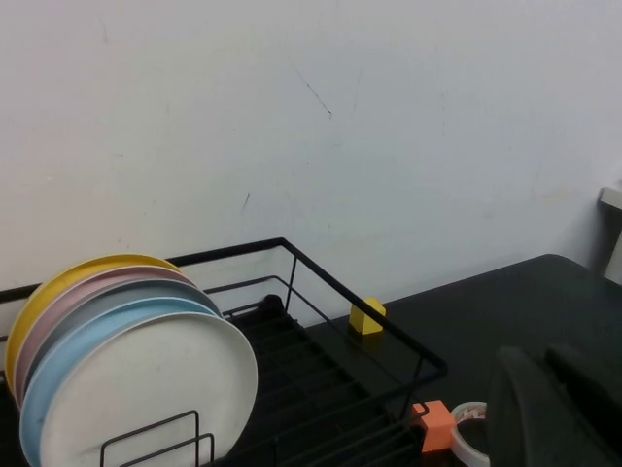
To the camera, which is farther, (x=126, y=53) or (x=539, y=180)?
(x=539, y=180)

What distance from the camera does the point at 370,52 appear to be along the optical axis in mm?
696

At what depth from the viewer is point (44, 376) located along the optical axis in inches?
18.02

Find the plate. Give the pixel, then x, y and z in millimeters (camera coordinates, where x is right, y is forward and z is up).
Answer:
(146, 390), at (-142, 519, -131)

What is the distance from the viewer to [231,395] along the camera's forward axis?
0.570 metres

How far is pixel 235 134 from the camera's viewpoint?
0.646 meters

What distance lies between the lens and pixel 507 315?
927 mm

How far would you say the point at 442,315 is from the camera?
2.965 ft

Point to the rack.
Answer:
[390, 337]

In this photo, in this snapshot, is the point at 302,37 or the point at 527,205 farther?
the point at 527,205

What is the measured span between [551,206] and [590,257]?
0.241 metres

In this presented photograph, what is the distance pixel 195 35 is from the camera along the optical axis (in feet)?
1.853

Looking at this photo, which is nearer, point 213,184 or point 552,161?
point 213,184

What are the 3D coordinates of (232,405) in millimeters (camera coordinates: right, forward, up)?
(-72, 571, -159)

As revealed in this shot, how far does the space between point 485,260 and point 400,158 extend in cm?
33.2

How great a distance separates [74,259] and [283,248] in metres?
0.261

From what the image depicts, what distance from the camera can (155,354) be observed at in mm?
509

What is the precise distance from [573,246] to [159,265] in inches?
36.15

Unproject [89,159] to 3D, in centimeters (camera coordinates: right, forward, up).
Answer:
(-20.9, 56.6, 7.9)
